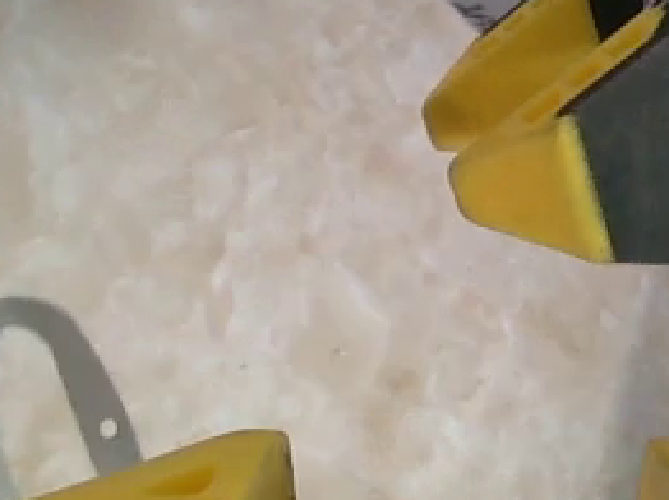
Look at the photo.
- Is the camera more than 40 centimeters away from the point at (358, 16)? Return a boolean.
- true
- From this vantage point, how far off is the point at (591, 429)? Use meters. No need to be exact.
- 0.57 meters
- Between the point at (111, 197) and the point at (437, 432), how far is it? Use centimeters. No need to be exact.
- 20 centimeters
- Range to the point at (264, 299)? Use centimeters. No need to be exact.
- 49 centimeters
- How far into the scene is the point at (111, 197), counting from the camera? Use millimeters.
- 469 millimeters
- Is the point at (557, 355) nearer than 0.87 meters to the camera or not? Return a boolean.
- true
